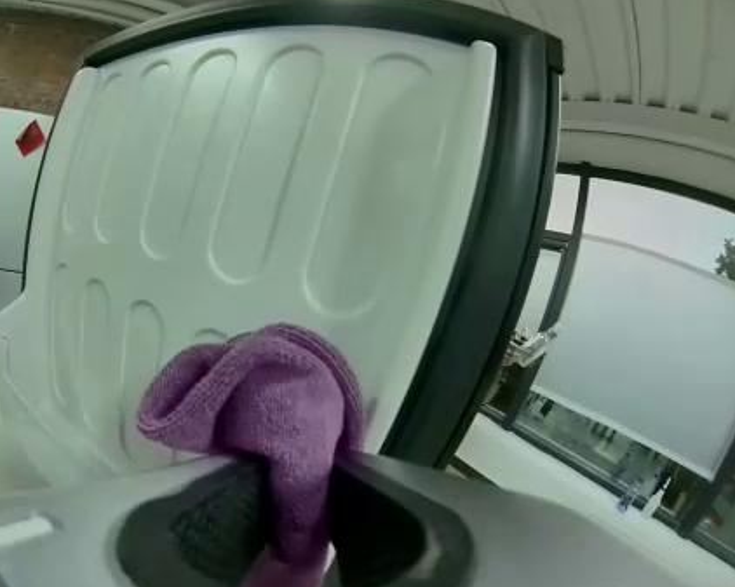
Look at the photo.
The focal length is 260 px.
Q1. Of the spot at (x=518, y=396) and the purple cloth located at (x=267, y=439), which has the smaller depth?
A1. The purple cloth located at (x=267, y=439), by the look of it.

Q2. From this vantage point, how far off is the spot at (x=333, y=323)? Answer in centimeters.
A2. It's 12.1 cm away.

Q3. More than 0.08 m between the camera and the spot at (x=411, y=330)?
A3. yes

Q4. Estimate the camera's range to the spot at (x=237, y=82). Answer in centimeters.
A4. 12.7 cm.

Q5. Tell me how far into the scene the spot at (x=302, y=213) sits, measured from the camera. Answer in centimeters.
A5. That's 12.4 cm.

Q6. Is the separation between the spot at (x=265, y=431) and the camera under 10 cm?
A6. yes

